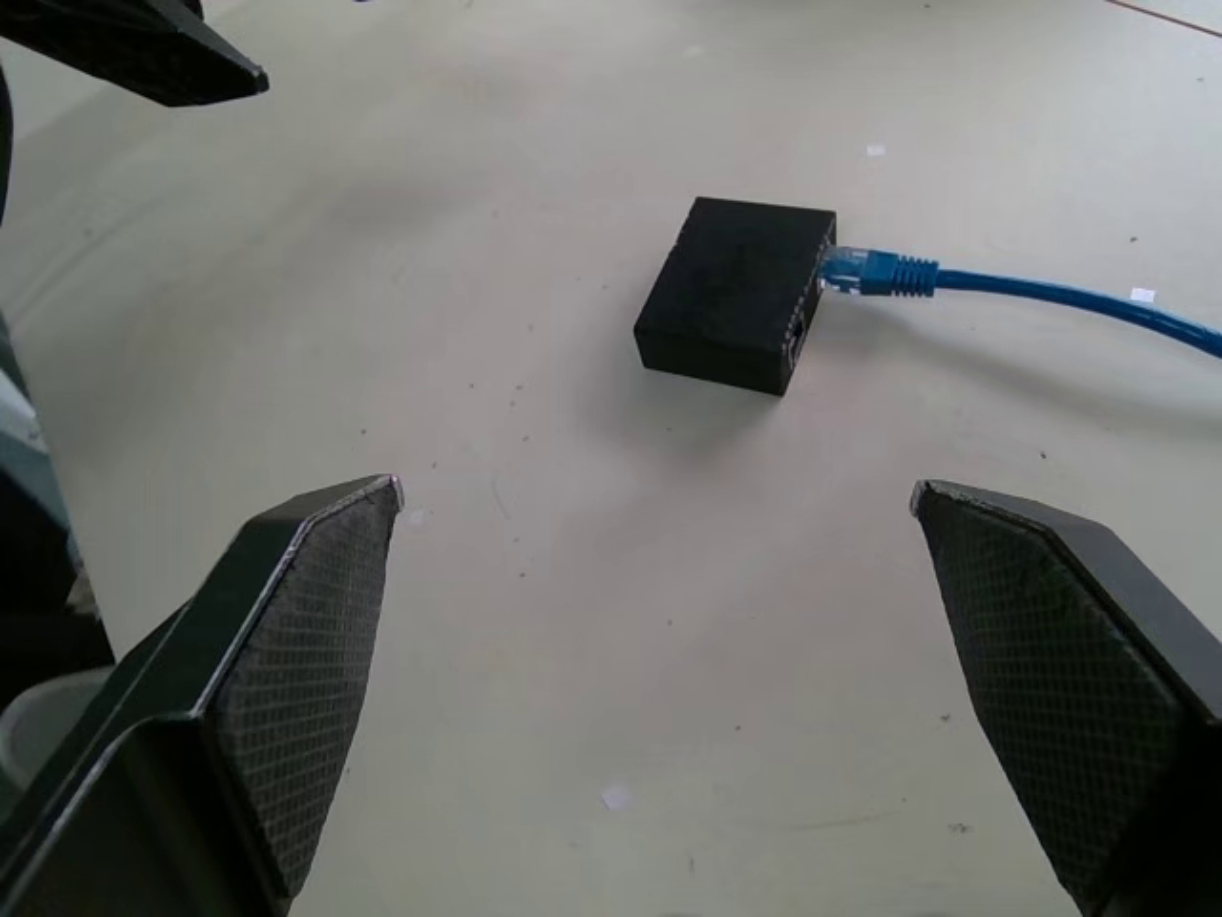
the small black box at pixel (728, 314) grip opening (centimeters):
4.5
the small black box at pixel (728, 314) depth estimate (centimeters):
20.8
